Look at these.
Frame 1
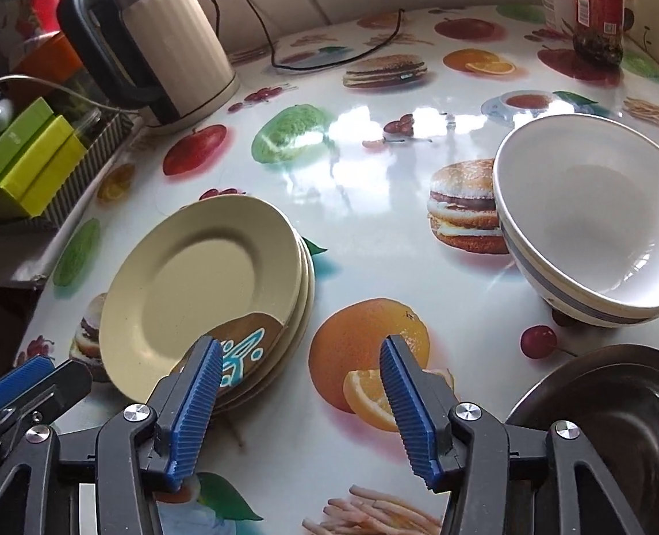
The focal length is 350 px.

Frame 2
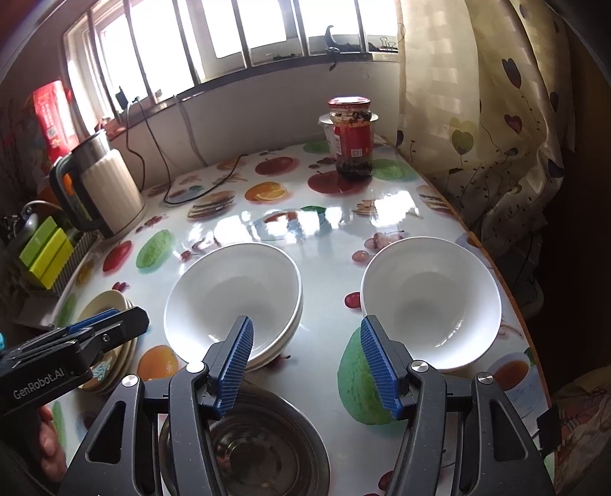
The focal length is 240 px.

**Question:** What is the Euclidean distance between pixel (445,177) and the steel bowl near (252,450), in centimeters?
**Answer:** approximately 55.7 centimeters

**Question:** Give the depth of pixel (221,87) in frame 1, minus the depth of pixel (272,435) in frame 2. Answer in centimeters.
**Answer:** 25.1 centimeters

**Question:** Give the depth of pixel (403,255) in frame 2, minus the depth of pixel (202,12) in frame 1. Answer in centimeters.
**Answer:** -15.9 centimeters

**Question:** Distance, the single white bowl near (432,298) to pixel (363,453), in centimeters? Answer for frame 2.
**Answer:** approximately 14.0 centimeters

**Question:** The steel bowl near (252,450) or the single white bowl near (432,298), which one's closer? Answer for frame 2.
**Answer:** the steel bowl

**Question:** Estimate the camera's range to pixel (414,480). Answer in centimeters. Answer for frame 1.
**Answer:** approximately 14.0 centimeters

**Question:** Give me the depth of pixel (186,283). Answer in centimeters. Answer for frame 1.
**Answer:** approximately 21.5 centimeters

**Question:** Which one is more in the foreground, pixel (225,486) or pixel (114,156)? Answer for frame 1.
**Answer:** pixel (225,486)

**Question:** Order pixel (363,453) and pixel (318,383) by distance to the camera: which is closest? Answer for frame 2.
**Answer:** pixel (363,453)

